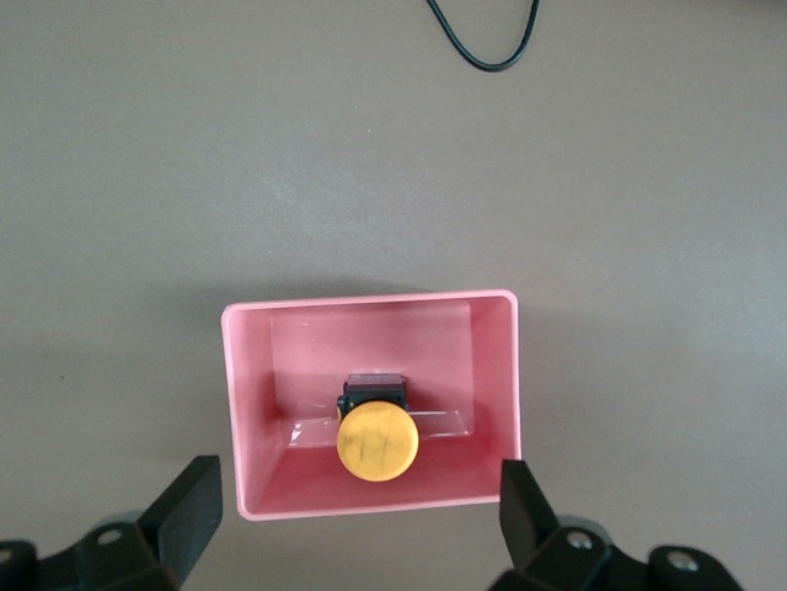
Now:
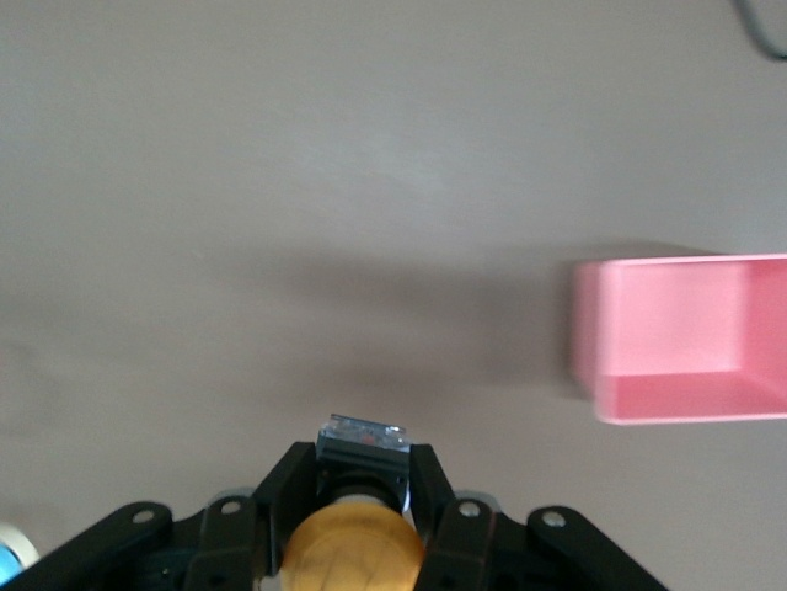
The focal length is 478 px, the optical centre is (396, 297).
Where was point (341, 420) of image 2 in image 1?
moved
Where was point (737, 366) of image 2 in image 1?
[466, 435]
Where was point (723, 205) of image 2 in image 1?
[432, 241]
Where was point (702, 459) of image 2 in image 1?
[437, 551]
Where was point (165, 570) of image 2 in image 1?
on the gripper
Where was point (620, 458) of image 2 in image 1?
[334, 554]
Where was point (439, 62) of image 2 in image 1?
[70, 69]
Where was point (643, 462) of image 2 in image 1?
[364, 557]
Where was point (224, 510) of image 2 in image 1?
on the gripper
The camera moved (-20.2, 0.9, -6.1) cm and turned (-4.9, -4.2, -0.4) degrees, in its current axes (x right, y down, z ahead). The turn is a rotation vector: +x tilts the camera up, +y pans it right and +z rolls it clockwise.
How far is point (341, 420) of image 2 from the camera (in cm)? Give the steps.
In image 1: it moved, so can't triangulate
Depth by eye ~ 17.9 cm
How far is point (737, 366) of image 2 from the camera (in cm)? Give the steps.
In image 1: (466, 435)
Lens distortion: small
Corrected for the turn = (466, 435) rotated by (4.9, 4.2, 0.4) degrees = (500, 394)
Shift in x = 500 - 737 = -237 px
Pixels from centre = 500 - 396 = 104 px
Depth = (focal length * move right - pixels from centre * move ahead) / shift = (478 * (-20.2) - 104 * (-6.1)) / (-237) = (-9655.6 - (-634.4)) / (-237) = -9021.2 / (-237) = 38.1 cm
